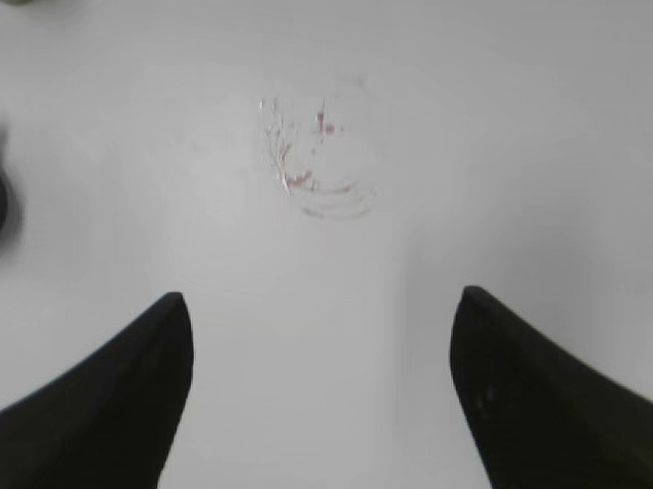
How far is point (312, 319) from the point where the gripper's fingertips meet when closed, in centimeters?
25.6

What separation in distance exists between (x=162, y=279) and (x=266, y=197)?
101mm

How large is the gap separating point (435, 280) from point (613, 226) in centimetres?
13.1

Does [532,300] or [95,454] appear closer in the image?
[95,454]

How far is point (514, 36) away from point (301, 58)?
155 millimetres

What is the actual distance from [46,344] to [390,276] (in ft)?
0.88

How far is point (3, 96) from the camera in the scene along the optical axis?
0.39 metres

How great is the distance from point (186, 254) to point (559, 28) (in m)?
0.32

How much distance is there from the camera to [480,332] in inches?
4.05

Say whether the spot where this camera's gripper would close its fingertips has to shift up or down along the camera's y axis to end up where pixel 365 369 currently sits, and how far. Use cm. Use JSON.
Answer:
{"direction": "down", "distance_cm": 8.1}

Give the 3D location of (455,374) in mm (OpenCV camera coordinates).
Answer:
(30, 35, 119)

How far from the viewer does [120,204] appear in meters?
0.38

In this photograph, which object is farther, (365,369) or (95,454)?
(365,369)

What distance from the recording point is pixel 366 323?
0.37m

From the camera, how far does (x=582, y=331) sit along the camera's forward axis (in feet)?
1.19

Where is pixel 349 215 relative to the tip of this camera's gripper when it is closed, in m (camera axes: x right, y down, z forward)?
(0.017, -0.034, 0.249)

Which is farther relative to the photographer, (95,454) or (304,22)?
(304,22)

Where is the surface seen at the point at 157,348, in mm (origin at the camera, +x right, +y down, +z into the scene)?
(-33, 24, 98)

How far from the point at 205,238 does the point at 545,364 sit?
31.9 cm

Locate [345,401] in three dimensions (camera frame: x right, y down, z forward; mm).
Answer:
(12, 131, 373)

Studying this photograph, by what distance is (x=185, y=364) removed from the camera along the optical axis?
0.12 m

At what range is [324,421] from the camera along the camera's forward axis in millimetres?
375

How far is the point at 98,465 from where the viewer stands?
73 mm

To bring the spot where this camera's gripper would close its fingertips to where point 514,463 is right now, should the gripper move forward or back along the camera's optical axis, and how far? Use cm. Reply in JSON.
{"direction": "back", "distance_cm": 3.1}

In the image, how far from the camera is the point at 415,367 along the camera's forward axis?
370mm
